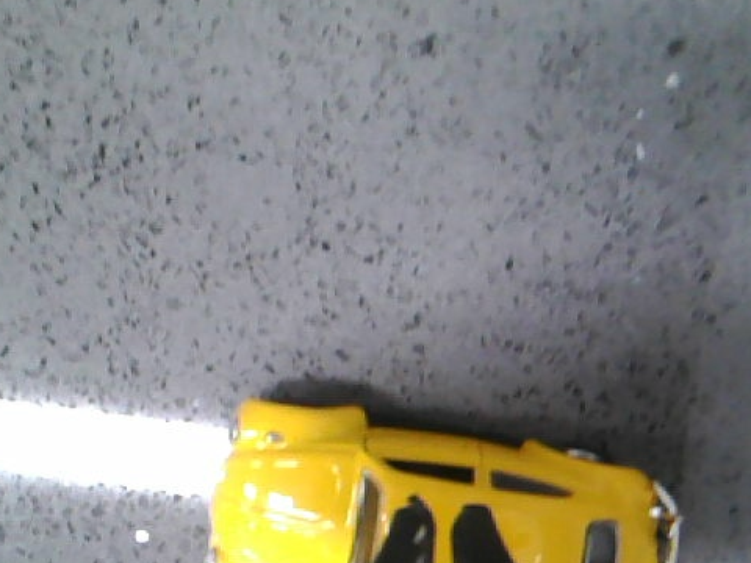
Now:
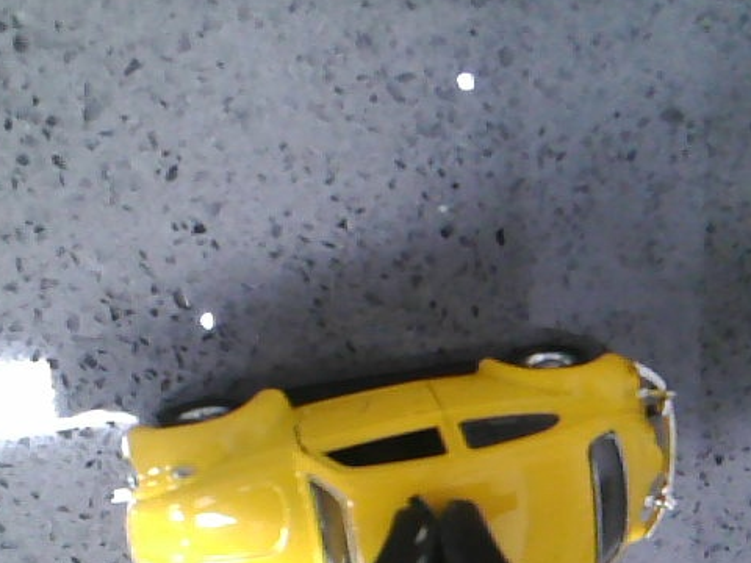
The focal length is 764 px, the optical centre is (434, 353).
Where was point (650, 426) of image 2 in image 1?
moved
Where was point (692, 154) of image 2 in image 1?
out of view
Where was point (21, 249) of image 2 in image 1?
[584, 304]
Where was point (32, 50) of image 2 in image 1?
[637, 173]
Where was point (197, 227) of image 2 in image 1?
[708, 315]
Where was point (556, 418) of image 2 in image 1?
moved
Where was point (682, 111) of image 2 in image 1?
out of view
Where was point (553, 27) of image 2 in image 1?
out of view
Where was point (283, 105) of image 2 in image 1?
out of view
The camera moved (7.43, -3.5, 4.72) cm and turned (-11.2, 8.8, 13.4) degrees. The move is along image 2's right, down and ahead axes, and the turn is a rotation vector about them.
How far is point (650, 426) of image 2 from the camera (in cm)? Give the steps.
Match in image 1: it moved, so can't triangulate
Depth ≈ 14.4 cm
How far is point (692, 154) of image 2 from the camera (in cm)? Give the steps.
Match in image 1: out of view, so can't triangulate
Depth ≈ 15.9 cm
